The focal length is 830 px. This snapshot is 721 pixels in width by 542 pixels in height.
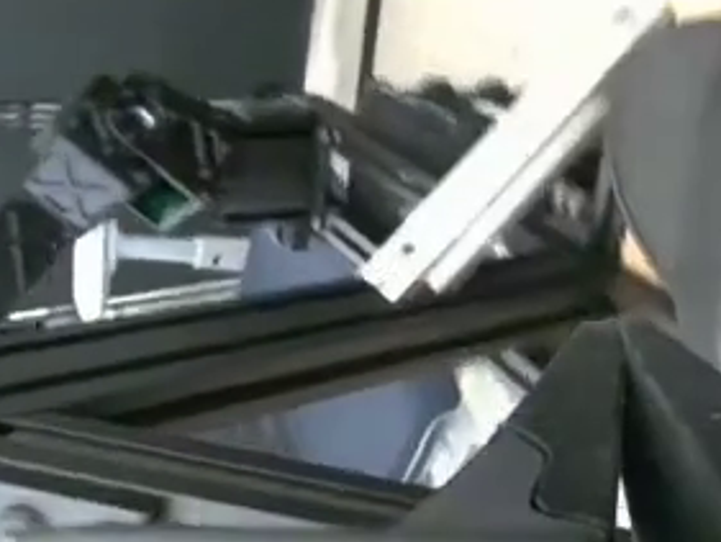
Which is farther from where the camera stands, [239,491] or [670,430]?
[239,491]

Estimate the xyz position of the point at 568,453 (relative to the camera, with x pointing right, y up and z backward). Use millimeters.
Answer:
(17, -15, -68)

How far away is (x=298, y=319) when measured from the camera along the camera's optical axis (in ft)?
0.888

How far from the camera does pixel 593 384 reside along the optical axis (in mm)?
81

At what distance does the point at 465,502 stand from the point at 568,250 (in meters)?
0.265

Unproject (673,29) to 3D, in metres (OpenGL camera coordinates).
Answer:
(0.101, 0.078, -0.253)

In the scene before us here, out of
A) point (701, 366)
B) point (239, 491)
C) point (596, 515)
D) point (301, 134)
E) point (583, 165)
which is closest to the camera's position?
point (596, 515)

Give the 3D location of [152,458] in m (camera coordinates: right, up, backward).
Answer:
(-0.046, -0.043, -0.209)

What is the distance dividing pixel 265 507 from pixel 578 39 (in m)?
0.190

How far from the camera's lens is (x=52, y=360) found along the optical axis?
24.1 centimetres

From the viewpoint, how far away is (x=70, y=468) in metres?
0.207

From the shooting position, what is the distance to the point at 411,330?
10.92 inches

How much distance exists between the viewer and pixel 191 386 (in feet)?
0.804

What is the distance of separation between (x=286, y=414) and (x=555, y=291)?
0.349 feet

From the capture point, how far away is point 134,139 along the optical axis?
446 millimetres

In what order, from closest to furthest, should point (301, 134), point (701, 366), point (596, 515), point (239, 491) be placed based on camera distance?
point (596, 515), point (701, 366), point (239, 491), point (301, 134)

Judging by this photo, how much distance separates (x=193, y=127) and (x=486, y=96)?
0.531ft

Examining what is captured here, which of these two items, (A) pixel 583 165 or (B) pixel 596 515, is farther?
(A) pixel 583 165

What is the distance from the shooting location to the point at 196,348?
254mm

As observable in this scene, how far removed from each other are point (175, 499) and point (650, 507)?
13.9cm

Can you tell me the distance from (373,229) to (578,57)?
220mm

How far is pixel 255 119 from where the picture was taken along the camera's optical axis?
1.602 feet

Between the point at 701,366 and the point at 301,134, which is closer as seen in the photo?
the point at 701,366
